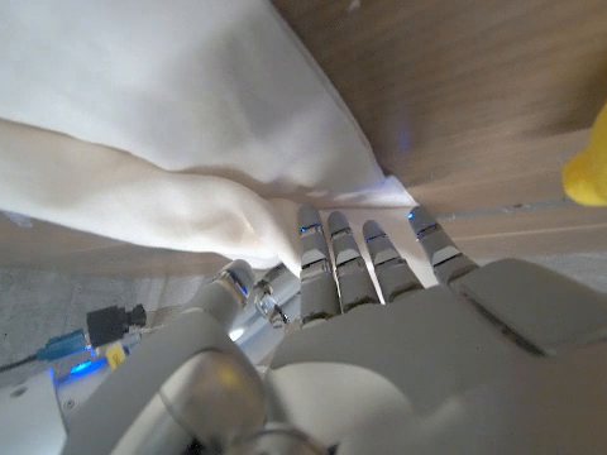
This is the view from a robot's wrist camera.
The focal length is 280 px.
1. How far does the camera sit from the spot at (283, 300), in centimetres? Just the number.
27.8
